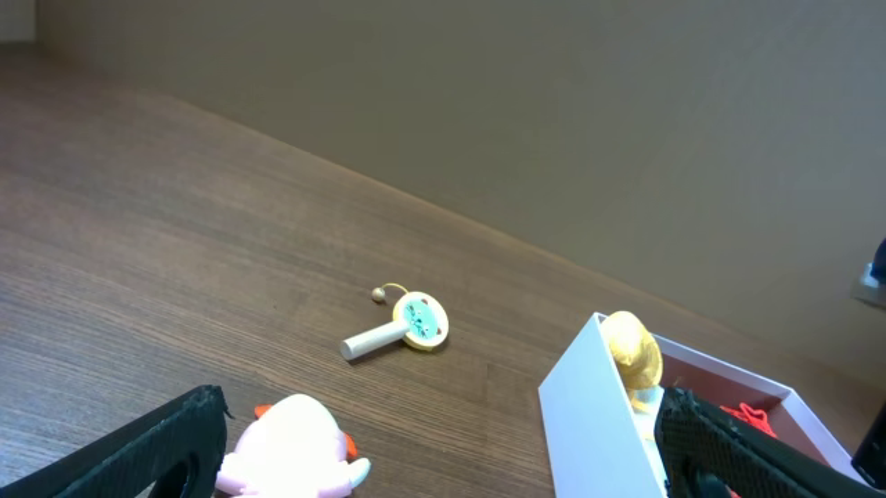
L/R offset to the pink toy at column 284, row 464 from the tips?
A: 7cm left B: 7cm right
A
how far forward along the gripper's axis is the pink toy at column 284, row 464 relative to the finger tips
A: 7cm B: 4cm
A
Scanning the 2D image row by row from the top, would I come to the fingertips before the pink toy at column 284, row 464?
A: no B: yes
B
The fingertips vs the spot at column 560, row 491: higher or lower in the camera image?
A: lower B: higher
B
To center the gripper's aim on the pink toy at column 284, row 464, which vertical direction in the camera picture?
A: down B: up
A
